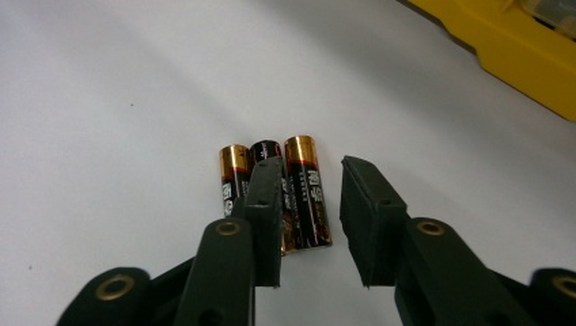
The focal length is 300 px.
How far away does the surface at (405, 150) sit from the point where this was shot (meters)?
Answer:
0.142 m
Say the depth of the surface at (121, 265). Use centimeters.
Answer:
12.6 cm
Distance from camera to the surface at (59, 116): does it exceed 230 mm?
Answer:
No
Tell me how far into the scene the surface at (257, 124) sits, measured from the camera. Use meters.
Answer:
0.149 m
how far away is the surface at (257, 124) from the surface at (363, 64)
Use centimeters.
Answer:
6.8 cm
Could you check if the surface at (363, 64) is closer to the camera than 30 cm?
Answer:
Yes
